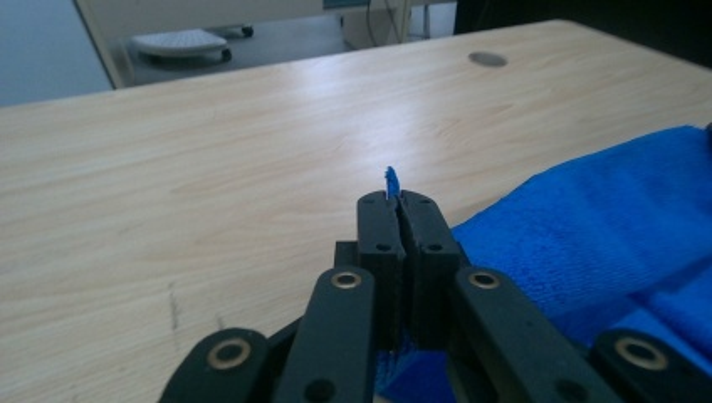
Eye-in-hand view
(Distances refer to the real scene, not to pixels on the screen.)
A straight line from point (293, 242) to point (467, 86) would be 28 centimetres long.
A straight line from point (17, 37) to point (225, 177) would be 125 centimetres long.
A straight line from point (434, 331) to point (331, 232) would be 16 centimetres long.
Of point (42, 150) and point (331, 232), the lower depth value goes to point (331, 232).
